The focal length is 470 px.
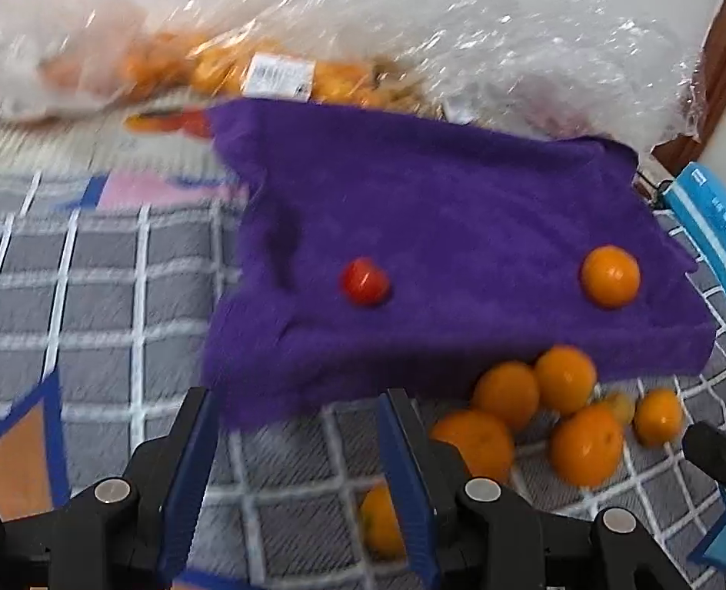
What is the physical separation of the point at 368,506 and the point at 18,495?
0.135 meters

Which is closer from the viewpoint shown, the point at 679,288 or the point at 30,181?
the point at 30,181

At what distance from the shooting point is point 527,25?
1.154ft

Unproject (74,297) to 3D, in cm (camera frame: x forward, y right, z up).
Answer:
(20.1, -14.1, -0.2)

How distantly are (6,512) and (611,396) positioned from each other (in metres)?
0.294

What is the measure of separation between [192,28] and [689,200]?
20.45 inches

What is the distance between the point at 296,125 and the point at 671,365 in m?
0.309

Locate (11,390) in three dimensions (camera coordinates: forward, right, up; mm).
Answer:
(161, -150, -44)

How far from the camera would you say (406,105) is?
37.6 cm

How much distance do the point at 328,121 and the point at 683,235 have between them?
14.76 inches

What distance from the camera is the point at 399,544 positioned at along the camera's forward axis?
156 millimetres

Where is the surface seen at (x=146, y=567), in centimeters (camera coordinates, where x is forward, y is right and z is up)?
(6.1, -3.3, -4.4)

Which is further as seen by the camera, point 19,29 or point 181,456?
point 19,29

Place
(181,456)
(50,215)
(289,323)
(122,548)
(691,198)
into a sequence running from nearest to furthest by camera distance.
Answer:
(122,548)
(181,456)
(289,323)
(50,215)
(691,198)

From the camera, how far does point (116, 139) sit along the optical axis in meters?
0.288

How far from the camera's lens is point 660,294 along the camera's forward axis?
1.041 ft

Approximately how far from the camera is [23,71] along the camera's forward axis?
9.00 inches

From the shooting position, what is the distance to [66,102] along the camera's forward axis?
26.7 centimetres

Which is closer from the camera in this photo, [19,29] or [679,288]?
[19,29]

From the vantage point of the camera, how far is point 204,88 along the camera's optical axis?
351 millimetres

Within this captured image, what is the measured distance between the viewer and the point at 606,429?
20.2 cm

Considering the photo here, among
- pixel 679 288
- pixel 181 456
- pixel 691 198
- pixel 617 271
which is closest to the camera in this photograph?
pixel 181 456

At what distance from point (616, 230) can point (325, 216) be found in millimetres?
253
